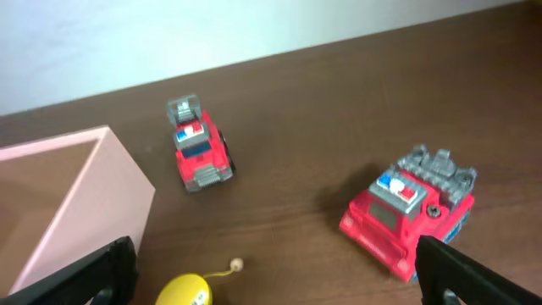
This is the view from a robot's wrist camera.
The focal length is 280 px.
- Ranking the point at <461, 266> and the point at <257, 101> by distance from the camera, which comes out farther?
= point at <257, 101>
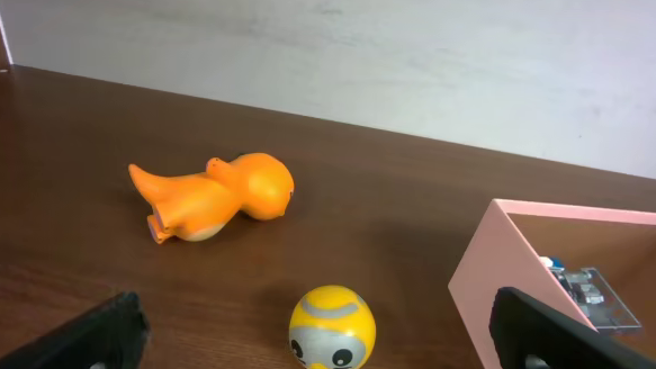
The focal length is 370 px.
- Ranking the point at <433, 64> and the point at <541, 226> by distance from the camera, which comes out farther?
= point at <433, 64>
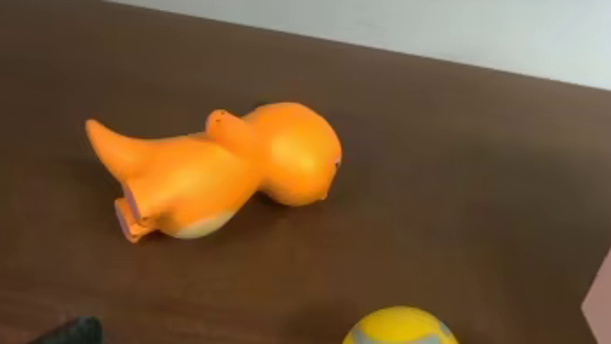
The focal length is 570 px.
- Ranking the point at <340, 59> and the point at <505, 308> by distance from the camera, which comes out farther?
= point at <340, 59>
